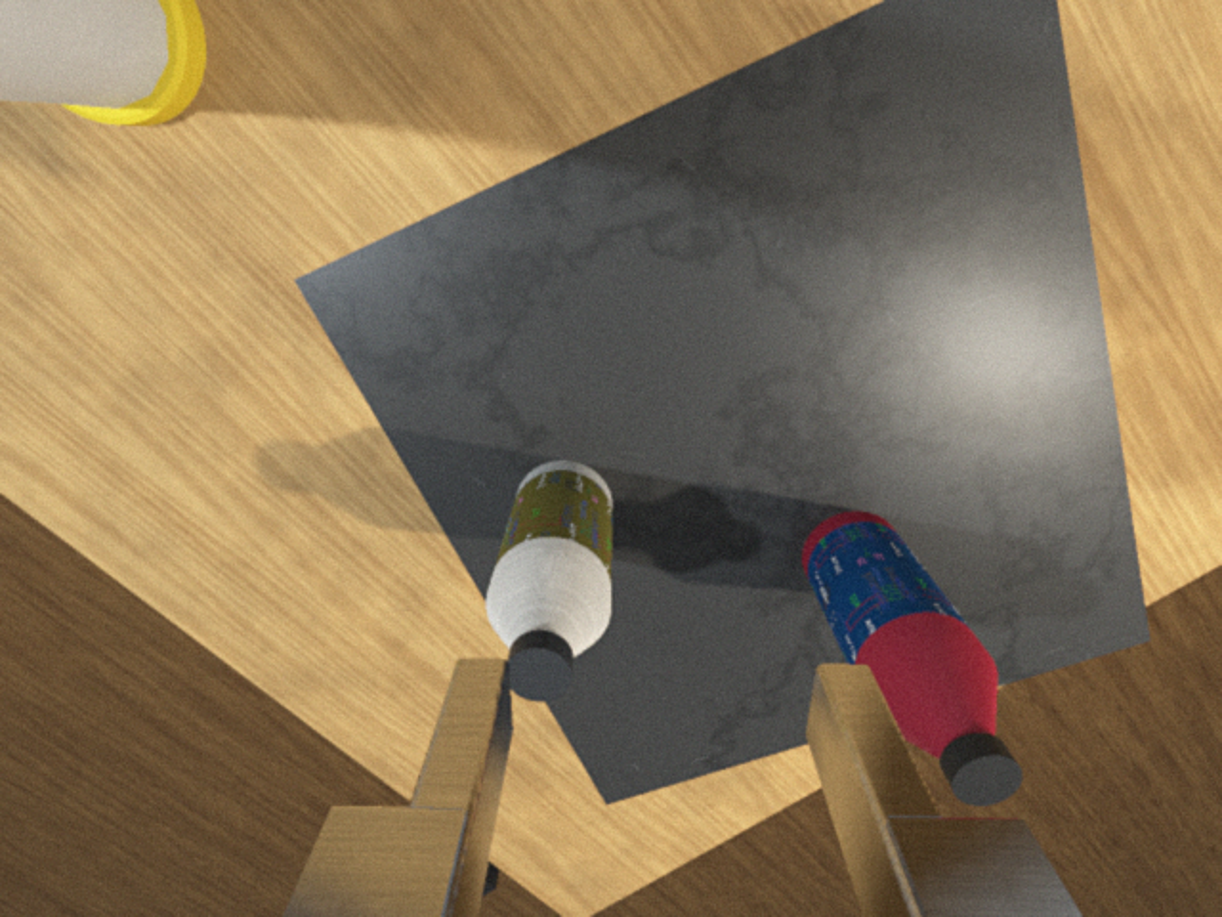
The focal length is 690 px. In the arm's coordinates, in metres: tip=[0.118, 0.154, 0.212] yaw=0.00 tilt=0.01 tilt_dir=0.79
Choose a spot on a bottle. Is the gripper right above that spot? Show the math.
Bottle: pixel (552, 575)
Spot straight below the gripper: (631, 352)
Gap right in the image ≈ -0.039 m
Gap up in the image ≈ -0.079 m
Image right, in the arm's axes = (cos(yaw), sin(yaw)) = (cos(0.00), sin(0.00)) = (1.000, 0.000)
Image up, in the arm's axes = (-sin(yaw), cos(yaw)) = (0.000, 1.000)
Move = gap right × image right + gap up × image up = -0.039 × (1.000, 0.000) + (-0.079) × (0.000, 1.000) = (-0.039, -0.079) m
New position = tip + move = (0.118, 0.154) + (-0.039, -0.079) = (0.079, 0.075) m
Distance to move = √((-0.039)² + (-0.079)²) = 0.088 m
Lined up (within 0.02 m)? 0.088 ≥ 0.02, so no
